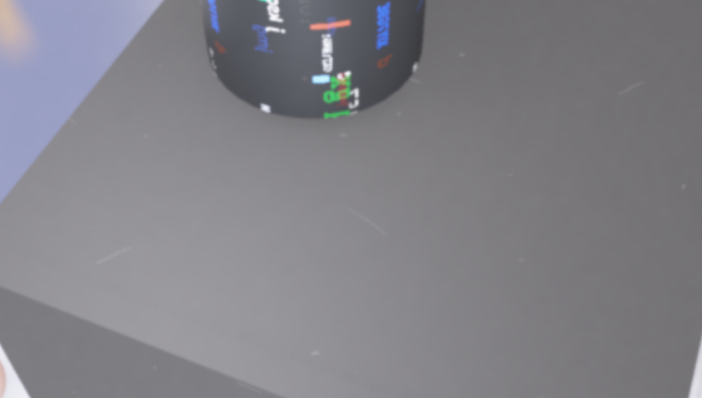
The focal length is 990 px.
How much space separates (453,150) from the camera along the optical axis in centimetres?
35.5

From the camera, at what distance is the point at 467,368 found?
30.2cm

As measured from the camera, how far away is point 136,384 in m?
0.34

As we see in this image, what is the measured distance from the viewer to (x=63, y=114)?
197.0cm

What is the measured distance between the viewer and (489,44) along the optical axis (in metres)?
0.39

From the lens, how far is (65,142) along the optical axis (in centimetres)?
35.8

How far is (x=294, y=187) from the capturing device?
0.34 metres

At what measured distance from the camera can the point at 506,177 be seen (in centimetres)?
34.7

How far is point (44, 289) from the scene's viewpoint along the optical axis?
31.9cm

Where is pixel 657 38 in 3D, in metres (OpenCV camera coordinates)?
(0.121, -0.064, 0.390)
